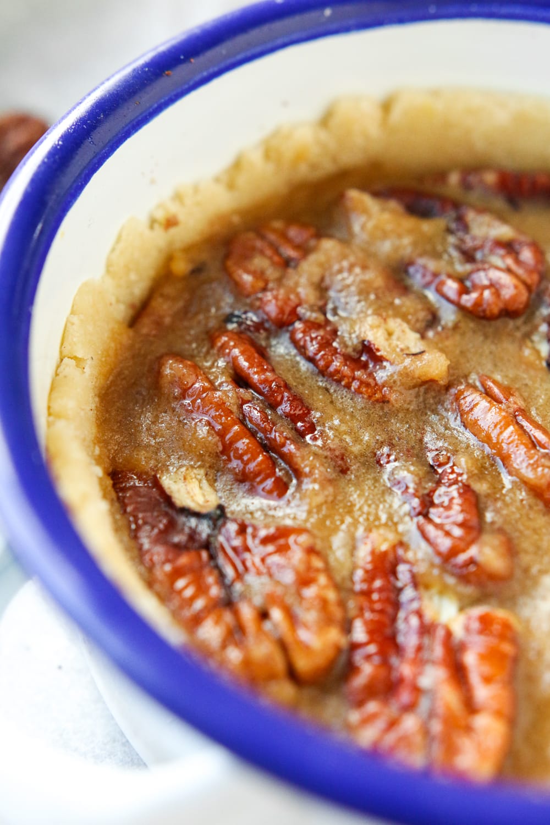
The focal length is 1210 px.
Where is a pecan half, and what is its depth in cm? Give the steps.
Location: (409, 666)
Endpoints: (358, 544), (487, 779)
Apparent size = √((487 - 358)² + (779 - 544)²) = 268 px
Physical size ≈ 3.0 cm
Distance from the camera = focal length × physical size / apparent size = 1210 × 3.0 / 268 = 13.5 cm
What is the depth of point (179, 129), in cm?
17.2
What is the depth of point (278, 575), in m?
0.143
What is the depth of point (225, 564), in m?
0.146
